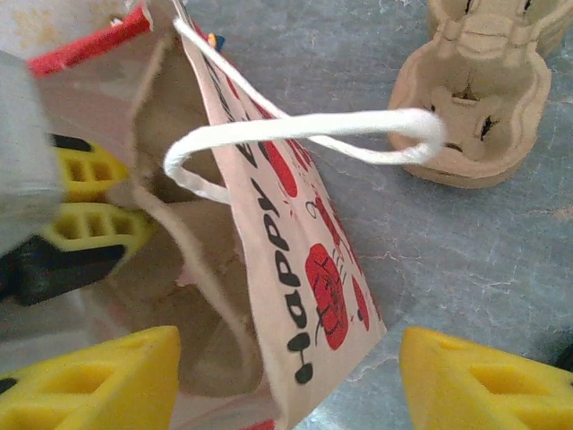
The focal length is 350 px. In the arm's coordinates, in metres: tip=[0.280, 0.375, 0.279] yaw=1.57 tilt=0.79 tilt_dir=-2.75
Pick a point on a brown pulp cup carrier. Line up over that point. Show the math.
Brown pulp cup carrier: pixel (482, 75)
Where the gripper would land: (388, 316)
Gap right in the picture ≈ 0.091 m
Gap up in the picture ≈ 0.180 m
Picture right, in the arm's axes = (cos(yaw), sin(yaw)) = (cos(1.57), sin(1.57)) = (0.001, 1.000)
Picture up, in the arm's axes = (-sin(yaw), cos(yaw)) = (-1.000, 0.001)
Move = gap right × picture right + gap up × picture up = 0.091 × (0.001, 1.000) + 0.180 × (-1.000, 0.001) = (-0.180, 0.091) m
Target = tip + move = (0.280, 0.375) + (-0.180, 0.091) = (0.100, 0.466) m
Length of the move = √((-0.180)² + 0.091²) = 0.202 m
Lined up before moving (within 0.02 m)? 0.202 ≥ 0.02, so no
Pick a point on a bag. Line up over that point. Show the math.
Bag: pixel (218, 284)
Where the gripper would land: (388, 316)
Gap right in the picture ≈ -0.039 m
Gap up in the picture ≈ 0.018 m
Picture right, in the arm's axes = (cos(yaw), sin(yaw)) = (cos(1.57), sin(1.57)) = (0.001, 1.000)
Picture up, in the arm's axes = (-sin(yaw), cos(yaw)) = (-1.000, 0.001)
Move = gap right × picture right + gap up × picture up = -0.039 × (0.001, 1.000) + 0.018 × (-1.000, 0.001) = (-0.018, -0.039) m
Target = tip + move = (0.280, 0.375) + (-0.018, -0.039) = (0.262, 0.336) m
Length of the move = √((-0.018)² + (-0.039)²) = 0.043 m
Lined up before moving (within 0.02 m)? 0.043 ≥ 0.02, so no
